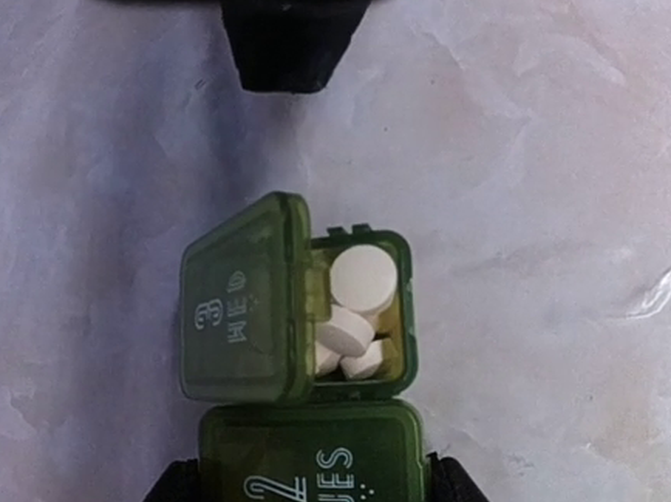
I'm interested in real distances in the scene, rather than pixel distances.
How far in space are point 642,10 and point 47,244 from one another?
6.98 inches

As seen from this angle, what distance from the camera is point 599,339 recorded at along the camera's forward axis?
0.102m

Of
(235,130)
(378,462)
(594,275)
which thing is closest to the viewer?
(378,462)

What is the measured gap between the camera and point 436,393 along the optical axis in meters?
0.109

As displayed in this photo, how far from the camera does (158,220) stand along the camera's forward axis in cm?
13.7

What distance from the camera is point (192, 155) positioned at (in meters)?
0.139

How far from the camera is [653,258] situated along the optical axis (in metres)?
0.102

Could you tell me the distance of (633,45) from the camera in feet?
0.370

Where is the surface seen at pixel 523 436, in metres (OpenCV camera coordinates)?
(0.038, 0.037, 0.102)

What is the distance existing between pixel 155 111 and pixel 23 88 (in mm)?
68

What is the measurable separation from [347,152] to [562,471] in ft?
0.280

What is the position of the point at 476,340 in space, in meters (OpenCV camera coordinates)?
(0.029, 0.018, 0.109)

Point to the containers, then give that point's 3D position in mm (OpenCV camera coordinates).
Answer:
(308, 481), at (-4, 38, 85)

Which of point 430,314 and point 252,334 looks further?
point 430,314

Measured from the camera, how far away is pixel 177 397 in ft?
0.406

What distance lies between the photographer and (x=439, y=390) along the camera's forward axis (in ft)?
0.356

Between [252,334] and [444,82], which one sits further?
[444,82]

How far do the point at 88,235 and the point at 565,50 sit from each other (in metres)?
0.135
